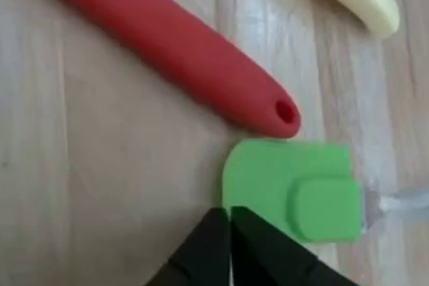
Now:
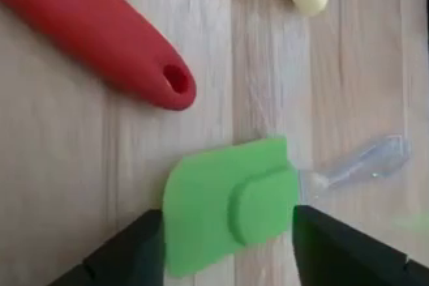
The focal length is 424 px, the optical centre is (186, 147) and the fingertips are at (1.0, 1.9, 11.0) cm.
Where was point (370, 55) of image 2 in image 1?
out of view
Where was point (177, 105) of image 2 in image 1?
[286, 134]
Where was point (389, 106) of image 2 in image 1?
out of view
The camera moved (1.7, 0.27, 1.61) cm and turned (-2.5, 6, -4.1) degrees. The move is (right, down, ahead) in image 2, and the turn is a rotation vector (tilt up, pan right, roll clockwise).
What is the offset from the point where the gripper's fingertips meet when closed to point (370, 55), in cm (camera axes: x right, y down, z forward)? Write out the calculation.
In image 1: out of view, so can't triangulate
Depth by eye ≈ 19.1 cm
Right of the camera = (x − centre x) × depth / focal length = (370 − 186) × 19.1 / 424 = 8.3 cm
Down from the camera = (y − centre y) × depth / focal length = (55 − 147) × 19.1 / 424 = -4.1 cm
From the fingertips = (right, down, depth) − fingertips = (8.3, -4.1, 19.1) − (1.0, 1.9, 11.0) = (7.3, -6.0, 8.1) cm
Between the fingers? no
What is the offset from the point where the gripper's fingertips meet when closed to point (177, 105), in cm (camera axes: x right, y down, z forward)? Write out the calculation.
In image 1: (286, 134)
Lens distortion: small
Corrected for the turn = (286, 134) rotated by (2.5, -6, 4.1) degrees = (242, 121)
Parallax in x = 242 − 177 = 65 px
Pixels from centre = 242 − 186 = 56 px
Depth = (focal length × move right − pixels from centre × move ahead) / parallax = (424 × 1.7 − 56 × 1.61) / 65 = (720.8 − 90.16) / 65 = 630.64 / 65 = 9.7 cm
Right of the camera = (x − centre x) × depth / focal length = (177 − 186) × 9.7 / 424 = -0.2 cm
Down from the camera = (y − centre y) × depth / focal length = (105 − 147) × 9.7 / 424 = -1.0 cm
From the fingertips = (right, down, depth) − fingertips = (-0.2, -1.0, 9.7) − (1.0, 1.9, 11.0) = (-1.2, -2.9, -1.3) cm
Between the fingers? no
